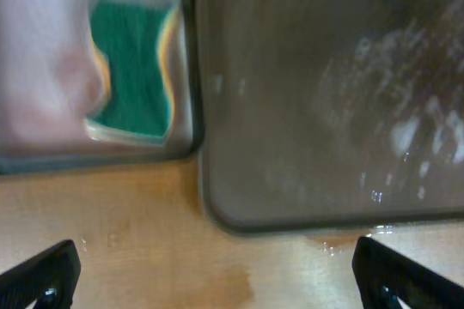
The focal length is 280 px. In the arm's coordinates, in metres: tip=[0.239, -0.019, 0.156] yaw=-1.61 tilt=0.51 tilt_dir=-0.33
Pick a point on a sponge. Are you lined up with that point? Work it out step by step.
Sponge: at (134, 29)
Where the gripper would land: (188, 196)
Gap right in the picture: about -0.047 m
Gap up in the picture: about 0.138 m
Picture right, in the arm's axes = (cos(yaw), sin(yaw)) = (cos(-1.61), sin(-1.61)) = (-0.039, -0.999)
Picture up, in the arm's axes = (-sin(yaw), cos(yaw)) = (0.999, -0.039)
Move = gap right * picture right + gap up * picture up = -0.047 * (-0.039, -0.999) + 0.138 * (0.999, -0.039) = (0.140, 0.042) m
Goal = tip + move = (0.239, -0.019) + (0.140, 0.042) = (0.379, 0.023) m
Distance to move = sqrt(0.140^2 + 0.042^2) = 0.146 m
Lined up (within 0.02 m)? 0.146 >= 0.02, so no
